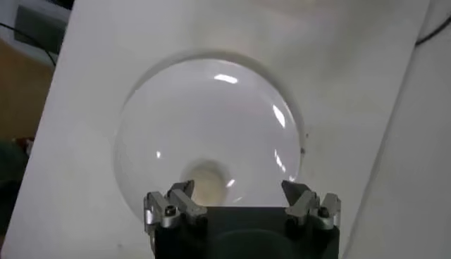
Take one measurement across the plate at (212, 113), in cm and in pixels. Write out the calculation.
Actual size ≈ 32.8 cm
Edge pixels: (115, 140), (302, 125)
Size in the image = √((302 − 115)² + (140 − 125)²) = 188 px
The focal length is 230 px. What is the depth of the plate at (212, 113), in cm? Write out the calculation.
Depth = focal length × actual size / size in the image = 230 × 32.8 / 188 = 40.1 cm
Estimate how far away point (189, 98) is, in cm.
39.3
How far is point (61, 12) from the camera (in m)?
0.812
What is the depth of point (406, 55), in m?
0.437
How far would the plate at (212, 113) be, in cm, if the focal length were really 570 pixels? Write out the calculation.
Depth = focal length × actual size / size in the image = 570 × 32.8 / 188 = 99.4 cm
